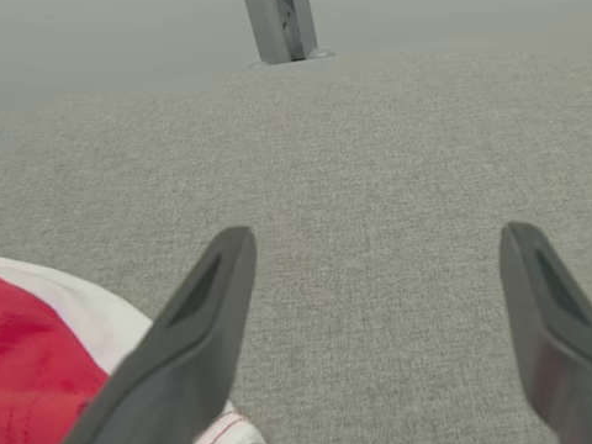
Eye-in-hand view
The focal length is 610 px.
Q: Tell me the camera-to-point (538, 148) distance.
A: Approximately 28.1 cm.
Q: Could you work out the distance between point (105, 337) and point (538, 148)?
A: Approximately 20.6 cm.
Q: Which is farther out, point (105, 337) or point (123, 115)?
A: Point (123, 115).
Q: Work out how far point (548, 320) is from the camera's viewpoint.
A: Approximately 7.9 cm.
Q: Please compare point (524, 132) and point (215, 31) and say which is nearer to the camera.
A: Point (524, 132).
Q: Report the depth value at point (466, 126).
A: Approximately 30.9 cm.
